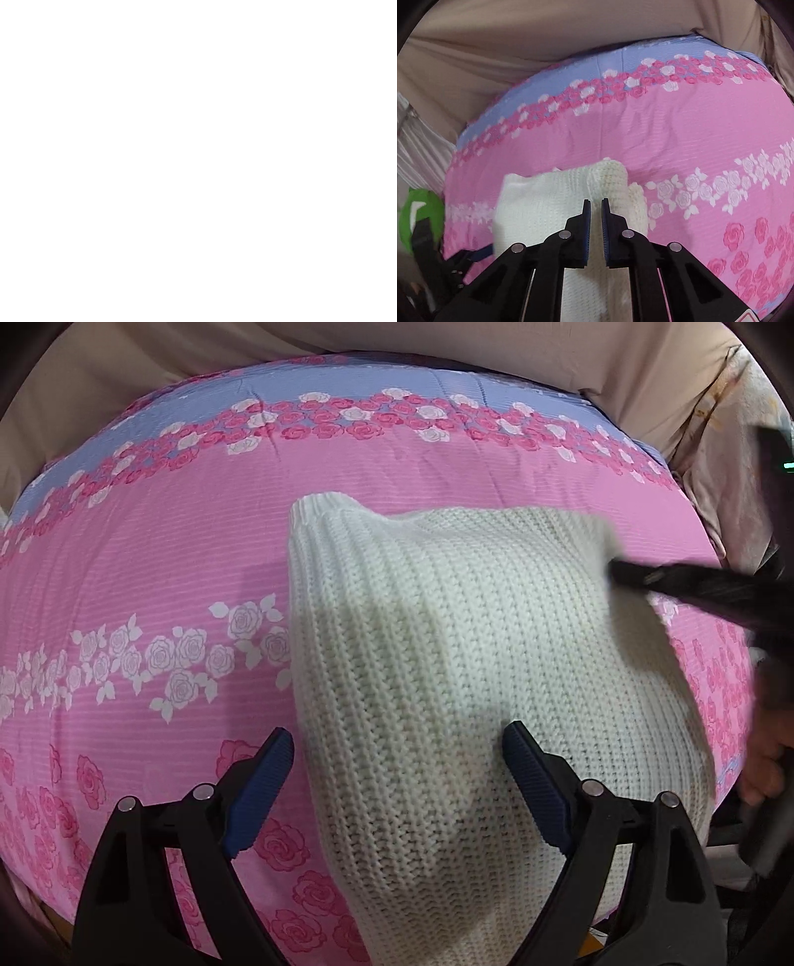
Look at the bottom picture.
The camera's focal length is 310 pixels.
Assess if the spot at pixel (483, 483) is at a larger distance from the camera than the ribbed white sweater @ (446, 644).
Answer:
Yes
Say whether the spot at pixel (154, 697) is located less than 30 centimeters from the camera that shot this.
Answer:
Yes
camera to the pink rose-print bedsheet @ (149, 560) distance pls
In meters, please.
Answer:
Maybe 0.173 meters.
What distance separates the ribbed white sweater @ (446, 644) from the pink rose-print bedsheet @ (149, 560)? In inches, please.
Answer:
Somewhere around 9.0 inches.
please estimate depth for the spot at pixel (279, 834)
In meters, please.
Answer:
0.133 meters from the camera.
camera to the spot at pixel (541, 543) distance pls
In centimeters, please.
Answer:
Somewhere near 14.7 centimeters.
